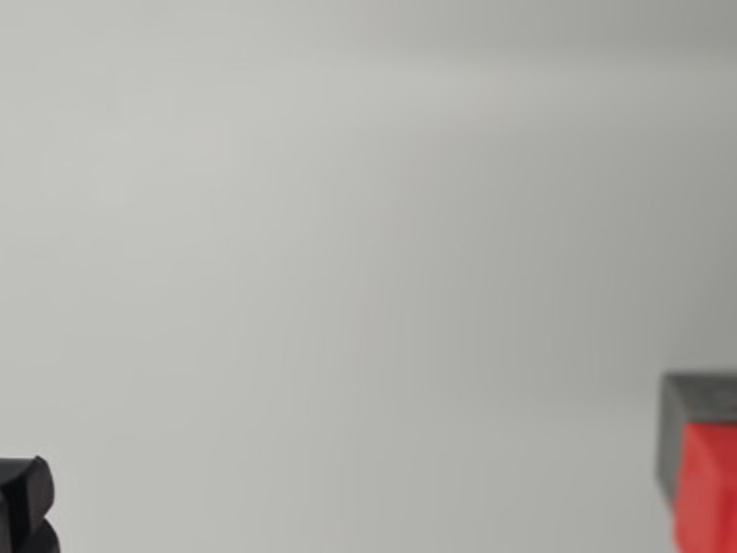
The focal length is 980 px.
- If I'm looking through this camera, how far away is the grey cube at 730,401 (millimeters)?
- 429 mm.
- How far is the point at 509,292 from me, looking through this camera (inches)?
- 18.2 in.
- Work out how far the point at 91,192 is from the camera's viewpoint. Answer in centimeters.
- 47.0 cm.
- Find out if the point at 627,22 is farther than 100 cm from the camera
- No.
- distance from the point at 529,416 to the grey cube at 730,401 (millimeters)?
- 96 mm.
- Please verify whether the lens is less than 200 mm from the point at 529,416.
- No.
